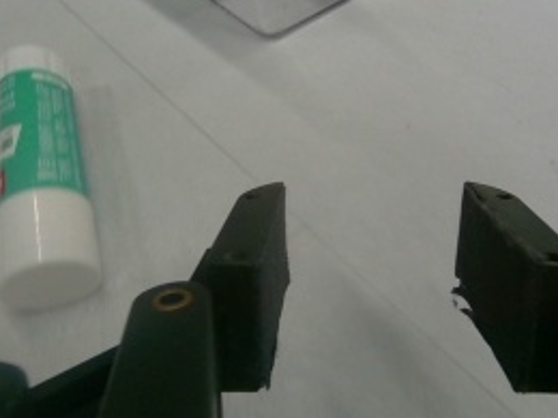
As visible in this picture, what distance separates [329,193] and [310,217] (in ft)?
0.040

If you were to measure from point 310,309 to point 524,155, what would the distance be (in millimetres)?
102

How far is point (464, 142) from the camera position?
174 millimetres

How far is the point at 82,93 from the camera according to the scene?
20.1cm

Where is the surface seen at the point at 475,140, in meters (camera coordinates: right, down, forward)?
(0.077, -0.027, 0.175)

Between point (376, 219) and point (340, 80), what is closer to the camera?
point (376, 219)

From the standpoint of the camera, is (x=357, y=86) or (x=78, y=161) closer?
(x=78, y=161)

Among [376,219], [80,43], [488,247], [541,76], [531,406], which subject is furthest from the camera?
[80,43]

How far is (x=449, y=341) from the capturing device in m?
0.134

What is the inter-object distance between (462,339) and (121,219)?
11.7 centimetres

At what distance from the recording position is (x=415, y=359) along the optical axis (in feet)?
0.433

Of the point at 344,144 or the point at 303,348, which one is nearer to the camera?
the point at 303,348

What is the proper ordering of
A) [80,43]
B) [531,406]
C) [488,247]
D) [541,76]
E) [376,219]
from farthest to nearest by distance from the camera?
[80,43] > [541,76] > [376,219] > [531,406] > [488,247]

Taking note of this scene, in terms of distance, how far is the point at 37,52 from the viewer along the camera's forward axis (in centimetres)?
17.9

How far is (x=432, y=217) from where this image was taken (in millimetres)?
157

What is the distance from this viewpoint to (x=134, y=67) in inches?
8.20

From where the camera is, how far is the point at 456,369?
0.425 feet

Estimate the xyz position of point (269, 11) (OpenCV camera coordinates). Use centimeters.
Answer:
(-0.4, -9.1, 21.5)

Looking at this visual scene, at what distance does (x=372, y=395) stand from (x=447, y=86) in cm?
13.0

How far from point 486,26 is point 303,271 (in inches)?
6.11

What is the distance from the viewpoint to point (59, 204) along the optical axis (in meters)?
0.141

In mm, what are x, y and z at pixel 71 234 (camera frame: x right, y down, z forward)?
(-57, 7, 138)

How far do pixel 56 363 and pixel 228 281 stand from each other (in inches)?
3.58
